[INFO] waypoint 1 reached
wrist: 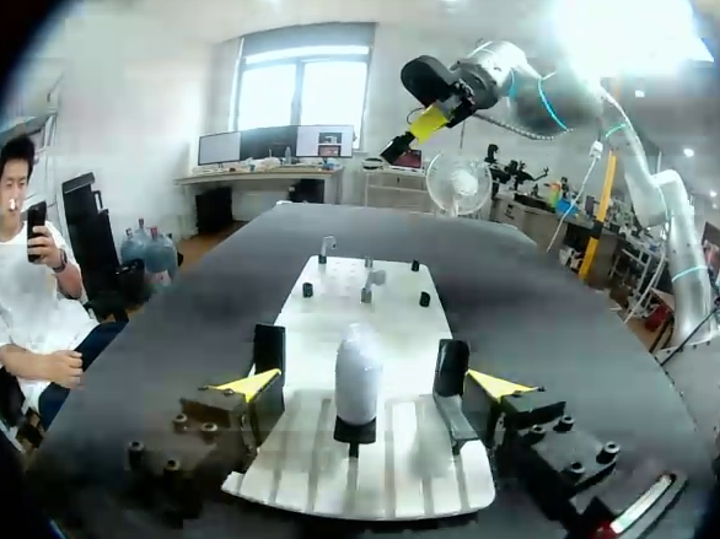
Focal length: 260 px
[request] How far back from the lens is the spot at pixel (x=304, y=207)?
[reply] Roughly 644 mm
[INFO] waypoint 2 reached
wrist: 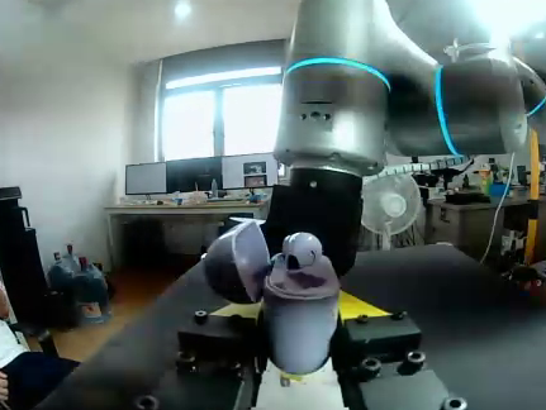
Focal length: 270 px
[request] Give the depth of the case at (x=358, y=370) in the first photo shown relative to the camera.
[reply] Roughly 114 mm
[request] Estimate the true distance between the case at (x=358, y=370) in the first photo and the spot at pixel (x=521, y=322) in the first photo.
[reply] Roughly 224 mm
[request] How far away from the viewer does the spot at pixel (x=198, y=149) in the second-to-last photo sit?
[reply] Roughly 2342 mm
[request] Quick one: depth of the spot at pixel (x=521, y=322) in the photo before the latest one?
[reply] Roughly 245 mm
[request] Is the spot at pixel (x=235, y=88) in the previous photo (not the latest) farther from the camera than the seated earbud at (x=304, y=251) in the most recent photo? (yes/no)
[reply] Yes
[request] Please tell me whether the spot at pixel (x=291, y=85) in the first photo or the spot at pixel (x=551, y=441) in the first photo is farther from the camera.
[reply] The spot at pixel (x=291, y=85) in the first photo
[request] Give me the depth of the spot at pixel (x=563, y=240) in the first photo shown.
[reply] Roughly 1333 mm
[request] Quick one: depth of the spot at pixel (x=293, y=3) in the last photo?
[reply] Roughly 1941 mm
